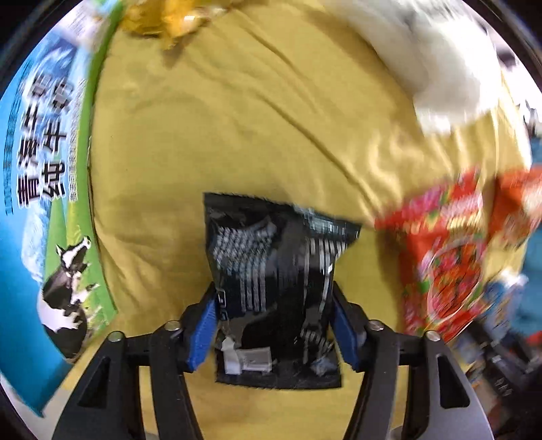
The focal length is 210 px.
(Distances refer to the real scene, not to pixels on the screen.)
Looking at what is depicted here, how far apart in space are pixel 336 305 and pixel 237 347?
0.165 ft

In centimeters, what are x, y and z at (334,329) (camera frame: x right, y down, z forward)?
(2.7, 4.3, 8.0)

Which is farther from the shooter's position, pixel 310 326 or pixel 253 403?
pixel 253 403

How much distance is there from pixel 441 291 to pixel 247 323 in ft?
0.368

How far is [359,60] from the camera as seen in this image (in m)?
0.070

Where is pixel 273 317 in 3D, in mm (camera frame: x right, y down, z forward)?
(1, 38, 84)

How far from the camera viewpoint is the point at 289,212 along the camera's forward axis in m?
0.079

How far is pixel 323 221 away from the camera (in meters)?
0.079

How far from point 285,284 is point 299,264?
1.1 centimetres

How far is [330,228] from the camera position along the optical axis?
0.079m

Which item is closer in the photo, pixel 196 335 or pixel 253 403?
pixel 196 335

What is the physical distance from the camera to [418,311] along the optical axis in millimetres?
93

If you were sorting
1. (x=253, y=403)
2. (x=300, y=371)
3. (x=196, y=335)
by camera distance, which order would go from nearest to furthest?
(x=196, y=335), (x=300, y=371), (x=253, y=403)

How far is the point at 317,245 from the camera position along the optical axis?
7.9 cm

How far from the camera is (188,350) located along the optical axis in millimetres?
55

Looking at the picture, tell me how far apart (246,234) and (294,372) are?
7.1cm

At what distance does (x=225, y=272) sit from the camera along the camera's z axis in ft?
0.270

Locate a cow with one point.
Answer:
(63, 299)
